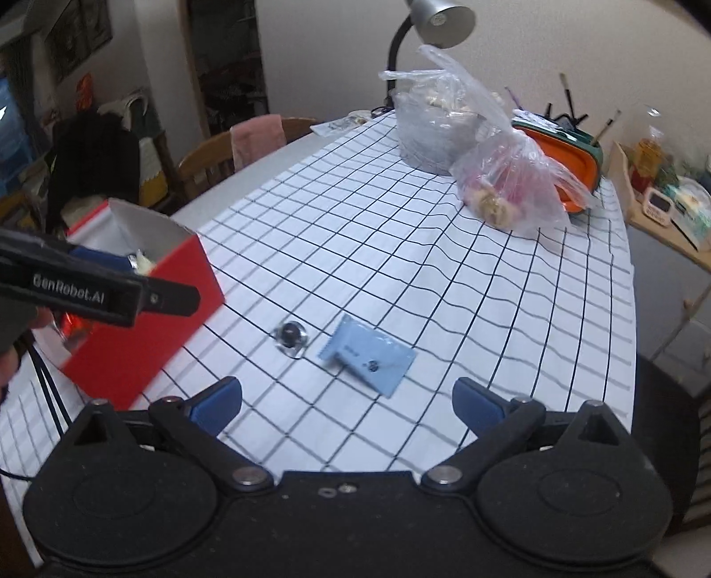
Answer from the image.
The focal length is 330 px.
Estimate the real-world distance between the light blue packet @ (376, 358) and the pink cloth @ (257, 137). about 30.4 inches
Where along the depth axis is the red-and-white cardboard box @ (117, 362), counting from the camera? about 10.7 inches
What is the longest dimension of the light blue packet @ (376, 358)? about 3.2 inches
